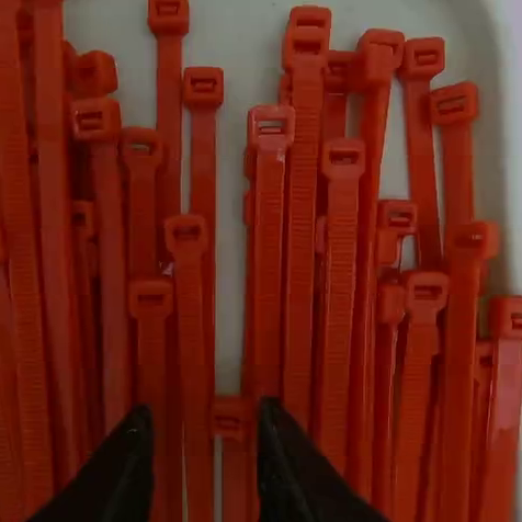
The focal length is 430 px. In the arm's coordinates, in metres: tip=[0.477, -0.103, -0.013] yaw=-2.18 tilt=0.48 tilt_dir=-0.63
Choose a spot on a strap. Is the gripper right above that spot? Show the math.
Strap: at (186, 230)
Where the gripper would land: (206, 421)
Error right in the image: about -0.004 m
Error up in the image: about 0.042 m
Image right, in the arm's axes = (cos(yaw), sin(yaw)) = (cos(-2.18), sin(-2.18)) = (-0.572, -0.820)
Image up, in the arm's axes = (-sin(yaw), cos(yaw)) = (0.820, -0.572)
Move = error right * image right + error up * image up = -0.004 * (-0.572, -0.820) + 0.042 * (0.820, -0.572) = (0.037, -0.021) m
Target = tip + move = (0.477, -0.103) + (0.037, -0.021) = (0.514, -0.124) m
Distance to move = sqrt(0.037^2 + (-0.021)^2) = 0.043 m
Lined up (within 0.02 m)? 0.043 >= 0.02, so no
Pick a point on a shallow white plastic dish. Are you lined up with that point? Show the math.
Shallow white plastic dish: at (494, 35)
Where the gripper would land: (206, 421)
Error right in the image: about 0.069 m
Error up in the image: about 0.088 m
Image right, in the arm's axes = (cos(yaw), sin(yaw)) = (cos(-2.18), sin(-2.18)) = (-0.572, -0.820)
Image up, in the arm's axes = (-sin(yaw), cos(yaw)) = (0.820, -0.572)
Move = error right * image right + error up * image up = 0.069 * (-0.572, -0.820) + 0.088 * (0.820, -0.572) = (0.033, -0.107) m
Target = tip + move = (0.477, -0.103) + (0.033, -0.107) = (0.510, -0.210) m
Distance to move = sqrt(0.033^2 + (-0.107)^2) = 0.112 m
Lined up (within 0.02 m)? 0.112 >= 0.02, so no
